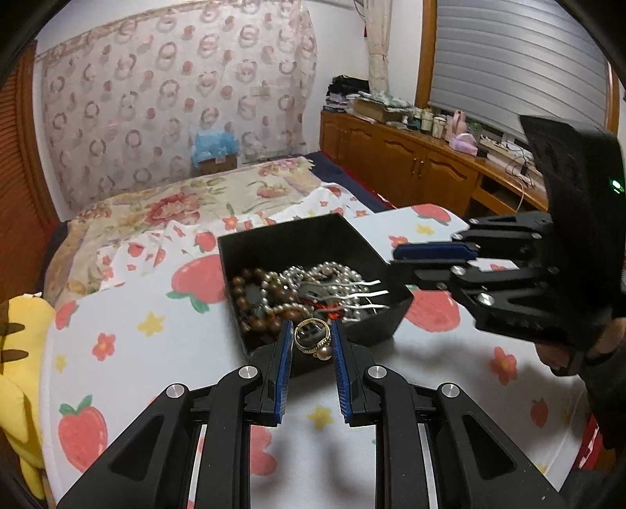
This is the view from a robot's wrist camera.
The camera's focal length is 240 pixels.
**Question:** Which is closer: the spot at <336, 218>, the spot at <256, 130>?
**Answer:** the spot at <336, 218>

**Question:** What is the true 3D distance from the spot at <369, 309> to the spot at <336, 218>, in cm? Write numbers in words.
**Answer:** ten centimetres

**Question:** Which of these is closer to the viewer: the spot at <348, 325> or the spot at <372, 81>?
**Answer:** the spot at <348, 325>

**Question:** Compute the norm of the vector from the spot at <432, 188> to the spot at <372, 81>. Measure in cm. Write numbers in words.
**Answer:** one hundred sixteen centimetres

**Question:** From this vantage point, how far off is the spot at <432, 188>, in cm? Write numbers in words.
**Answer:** one hundred twenty-five centimetres

